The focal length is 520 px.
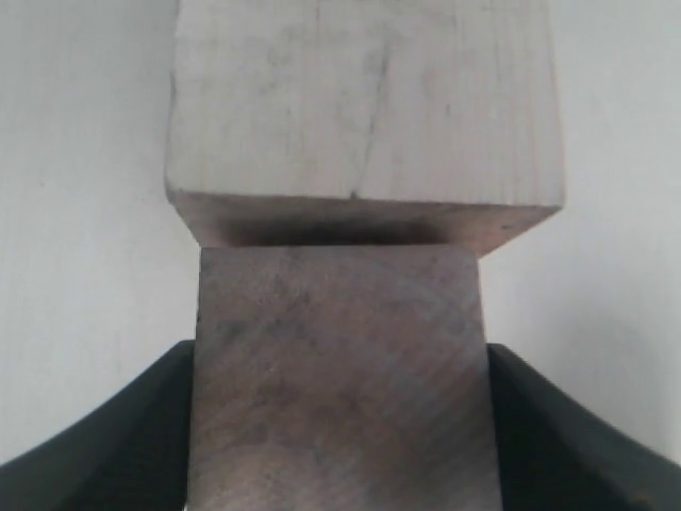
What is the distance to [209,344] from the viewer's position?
0.099 metres

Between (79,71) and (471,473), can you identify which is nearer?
(471,473)

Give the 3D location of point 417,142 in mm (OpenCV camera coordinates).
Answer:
(15, -18, 102)

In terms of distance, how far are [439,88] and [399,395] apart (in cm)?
6.0

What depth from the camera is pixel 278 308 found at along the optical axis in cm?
10.1

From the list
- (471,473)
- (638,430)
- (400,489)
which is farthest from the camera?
(638,430)

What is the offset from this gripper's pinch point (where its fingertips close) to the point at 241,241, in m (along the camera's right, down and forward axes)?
(-0.024, -0.030, 0.009)

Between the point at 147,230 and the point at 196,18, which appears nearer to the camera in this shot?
the point at 196,18

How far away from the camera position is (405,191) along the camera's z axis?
99 mm

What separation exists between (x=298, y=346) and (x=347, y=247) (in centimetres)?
2.2

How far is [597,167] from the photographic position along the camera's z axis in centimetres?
19.1

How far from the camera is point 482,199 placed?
100 mm

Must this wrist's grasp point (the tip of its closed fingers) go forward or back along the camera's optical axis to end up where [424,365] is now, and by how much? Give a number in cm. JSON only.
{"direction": "back", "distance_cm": 2.0}

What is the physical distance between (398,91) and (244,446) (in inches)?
2.88

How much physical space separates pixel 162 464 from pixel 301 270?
41 millimetres

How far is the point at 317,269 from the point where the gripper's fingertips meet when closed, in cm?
3.0

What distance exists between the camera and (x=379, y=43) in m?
0.107

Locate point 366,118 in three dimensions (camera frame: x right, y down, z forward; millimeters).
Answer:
(5, -23, 102)

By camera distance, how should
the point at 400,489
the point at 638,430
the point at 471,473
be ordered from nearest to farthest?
1. the point at 400,489
2. the point at 471,473
3. the point at 638,430

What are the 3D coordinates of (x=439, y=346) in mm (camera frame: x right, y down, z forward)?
(19, 22, 102)

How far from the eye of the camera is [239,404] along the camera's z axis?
9.7 centimetres

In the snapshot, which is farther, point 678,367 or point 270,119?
point 678,367

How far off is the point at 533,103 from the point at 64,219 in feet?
0.471

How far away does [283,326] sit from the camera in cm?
10.0

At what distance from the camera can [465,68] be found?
0.107 meters

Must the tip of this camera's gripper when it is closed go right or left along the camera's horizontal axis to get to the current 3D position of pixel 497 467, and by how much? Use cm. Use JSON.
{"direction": "right", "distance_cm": 3.0}

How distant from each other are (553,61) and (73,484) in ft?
0.366
